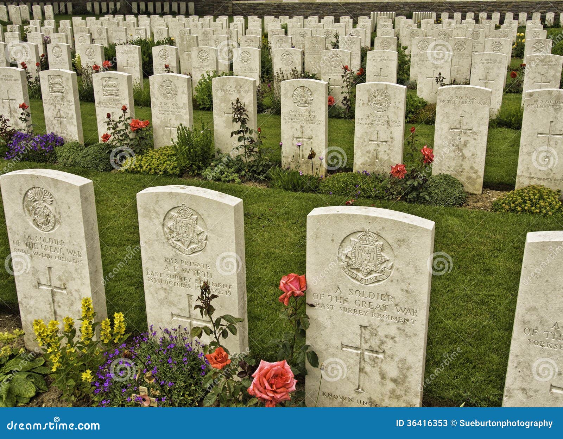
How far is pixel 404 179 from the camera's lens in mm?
7906

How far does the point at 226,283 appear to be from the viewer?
4.43m

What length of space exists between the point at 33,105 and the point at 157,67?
3.12 metres

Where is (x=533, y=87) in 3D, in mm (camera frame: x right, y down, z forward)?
(4982, -2597, 11258)

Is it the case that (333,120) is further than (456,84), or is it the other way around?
(456,84)

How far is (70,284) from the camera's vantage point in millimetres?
4977

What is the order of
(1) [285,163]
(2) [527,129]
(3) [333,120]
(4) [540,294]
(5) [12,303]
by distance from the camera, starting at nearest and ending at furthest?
1. (4) [540,294]
2. (5) [12,303]
3. (2) [527,129]
4. (1) [285,163]
5. (3) [333,120]

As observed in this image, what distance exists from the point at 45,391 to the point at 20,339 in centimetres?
95

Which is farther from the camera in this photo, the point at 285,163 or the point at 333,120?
the point at 333,120

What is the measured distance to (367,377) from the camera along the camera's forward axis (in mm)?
4273

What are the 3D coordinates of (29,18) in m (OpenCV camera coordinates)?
(-12.69, -10.12, 28.72)

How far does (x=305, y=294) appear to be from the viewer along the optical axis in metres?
4.24

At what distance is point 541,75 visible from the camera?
438 inches

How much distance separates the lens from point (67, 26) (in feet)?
67.4

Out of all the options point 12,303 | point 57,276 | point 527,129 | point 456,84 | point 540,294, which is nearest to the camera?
point 540,294

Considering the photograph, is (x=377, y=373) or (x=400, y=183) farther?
(x=400, y=183)

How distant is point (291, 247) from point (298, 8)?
2663cm

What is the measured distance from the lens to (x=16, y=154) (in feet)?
32.4

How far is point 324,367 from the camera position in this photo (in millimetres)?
4375

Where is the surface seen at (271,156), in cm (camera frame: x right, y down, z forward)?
(-17, -108, 983)

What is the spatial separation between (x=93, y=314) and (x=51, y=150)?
6280 mm

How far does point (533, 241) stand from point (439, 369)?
1625mm

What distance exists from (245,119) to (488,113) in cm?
362
